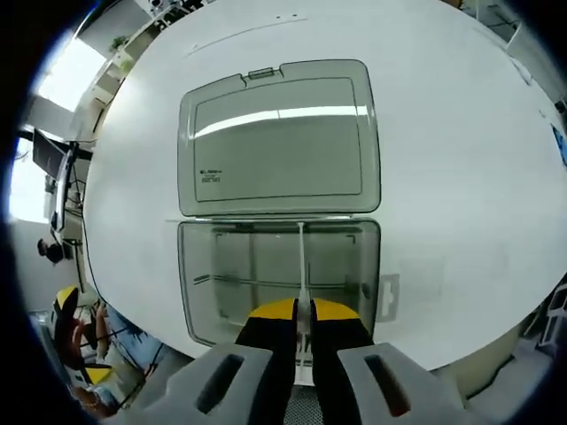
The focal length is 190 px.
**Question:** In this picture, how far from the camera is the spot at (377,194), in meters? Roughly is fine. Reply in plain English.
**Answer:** It's 0.12 m away.

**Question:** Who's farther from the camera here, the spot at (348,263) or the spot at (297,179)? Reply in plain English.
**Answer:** the spot at (348,263)

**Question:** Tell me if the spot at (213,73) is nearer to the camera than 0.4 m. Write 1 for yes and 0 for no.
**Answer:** 1

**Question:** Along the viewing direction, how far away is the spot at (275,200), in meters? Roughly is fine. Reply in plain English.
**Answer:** Looks like 0.14 m.

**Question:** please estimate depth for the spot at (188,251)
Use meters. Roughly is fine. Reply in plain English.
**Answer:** I'd say 0.15 m.

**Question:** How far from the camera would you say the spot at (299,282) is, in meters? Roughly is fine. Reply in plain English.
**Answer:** That's 0.17 m.

